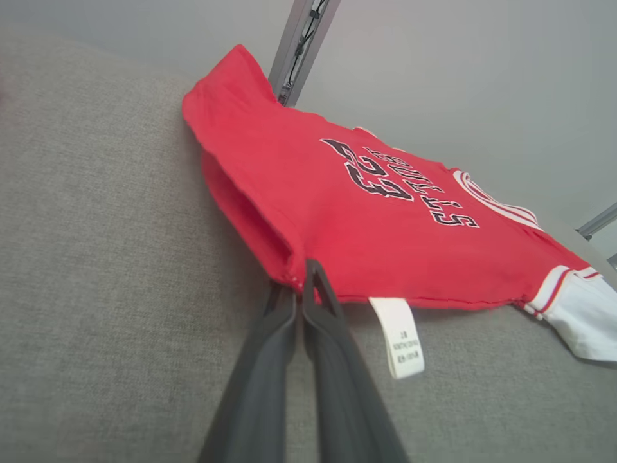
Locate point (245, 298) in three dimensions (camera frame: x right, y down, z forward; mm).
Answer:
(-34, 36, 171)

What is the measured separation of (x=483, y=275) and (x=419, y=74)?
0.518 m

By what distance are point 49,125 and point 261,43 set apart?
45.5cm

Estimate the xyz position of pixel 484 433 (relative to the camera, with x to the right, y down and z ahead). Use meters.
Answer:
(0.102, 0.117, 0.185)

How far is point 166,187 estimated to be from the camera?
197 mm

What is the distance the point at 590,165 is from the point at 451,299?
0.905m

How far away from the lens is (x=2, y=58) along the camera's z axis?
0.219 meters

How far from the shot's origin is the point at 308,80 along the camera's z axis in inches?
24.34

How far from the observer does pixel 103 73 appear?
26.1cm

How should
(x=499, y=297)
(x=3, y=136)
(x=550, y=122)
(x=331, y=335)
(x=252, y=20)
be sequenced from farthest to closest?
(x=550, y=122)
(x=252, y=20)
(x=499, y=297)
(x=3, y=136)
(x=331, y=335)

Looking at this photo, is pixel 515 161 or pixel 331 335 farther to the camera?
pixel 515 161

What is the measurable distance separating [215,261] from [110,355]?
0.216 ft

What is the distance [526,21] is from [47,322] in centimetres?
78.5

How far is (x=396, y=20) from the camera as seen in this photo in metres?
0.546

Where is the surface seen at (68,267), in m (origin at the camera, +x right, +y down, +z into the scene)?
(-0.111, 0.017, 0.143)

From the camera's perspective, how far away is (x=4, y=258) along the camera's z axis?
13.4cm

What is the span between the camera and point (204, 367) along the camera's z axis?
0.142 m

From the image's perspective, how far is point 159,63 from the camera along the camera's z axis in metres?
0.559

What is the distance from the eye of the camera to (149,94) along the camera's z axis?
265 millimetres

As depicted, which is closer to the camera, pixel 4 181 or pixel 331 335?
pixel 331 335

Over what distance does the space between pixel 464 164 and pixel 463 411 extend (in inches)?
28.80

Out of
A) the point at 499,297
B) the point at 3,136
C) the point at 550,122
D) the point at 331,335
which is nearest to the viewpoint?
the point at 331,335
